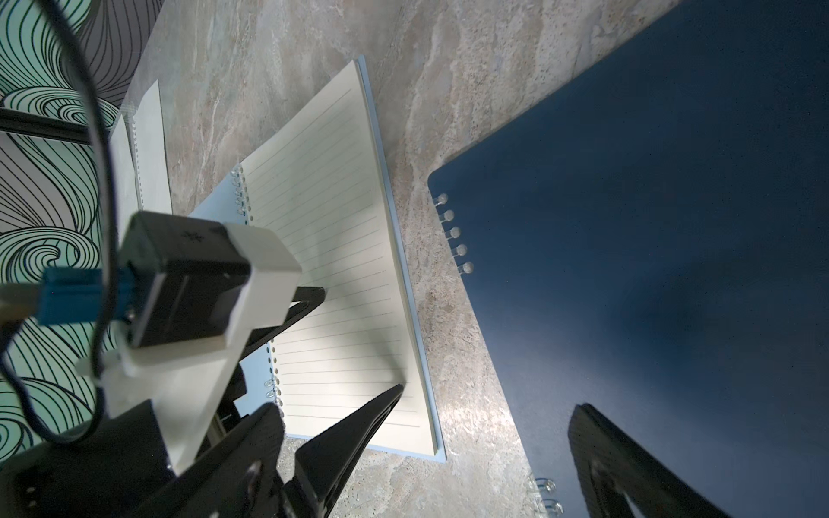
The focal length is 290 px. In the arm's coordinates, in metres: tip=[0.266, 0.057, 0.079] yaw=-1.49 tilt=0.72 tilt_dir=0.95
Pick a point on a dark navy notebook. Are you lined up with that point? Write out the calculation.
Dark navy notebook: pixel (640, 207)
Where the gripper would land if lowered vertically: (497, 354)
Gap right in the image: about 0.060 m
Gap up in the image: about 0.069 m
Image right, in the arm's axes = (cos(yaw), sin(yaw)) = (cos(-1.49), sin(-1.49)) = (0.081, -0.997)
Image up, in the arm's axes = (-sin(yaw), cos(yaw)) = (0.997, 0.081)
Move = gap right * image right + gap up * image up = 0.060 * (0.081, -0.997) + 0.069 * (0.997, 0.081) = (0.074, -0.054) m
Target = tip + move = (0.266, 0.057) + (0.074, -0.054) = (0.340, 0.003) m
Length of the move = sqrt(0.074^2 + (-0.054)^2) = 0.092 m
Lined up (within 0.02 m)? 0.092 >= 0.02, so no
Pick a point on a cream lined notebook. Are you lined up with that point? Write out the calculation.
Cream lined notebook: pixel (315, 189)
Where the gripper would land if lowered vertically: (497, 354)
Gap right in the image: about -0.155 m
Gap up in the image: about 0.098 m
Image right, in the arm's axes = (cos(yaw), sin(yaw)) = (cos(-1.49), sin(-1.49)) = (0.081, -0.997)
Image up, in the arm's axes = (-sin(yaw), cos(yaw)) = (0.997, 0.081)
Move = gap right * image right + gap up * image up = -0.155 * (0.081, -0.997) + 0.098 * (0.997, 0.081) = (0.085, 0.162) m
Target = tip + move = (0.266, 0.057) + (0.085, 0.162) = (0.351, 0.219) m
Length of the move = sqrt(0.085^2 + 0.162^2) = 0.183 m
Lined up (within 0.02 m)? 0.183 >= 0.02, so no
